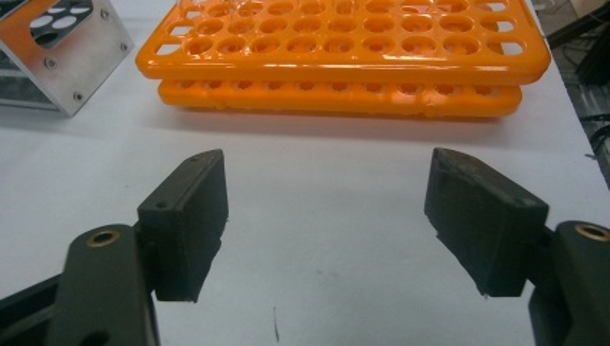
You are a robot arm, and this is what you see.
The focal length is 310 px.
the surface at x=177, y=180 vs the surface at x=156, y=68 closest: surface at x=177, y=180
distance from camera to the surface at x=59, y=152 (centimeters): 22
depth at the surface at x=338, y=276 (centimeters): 15
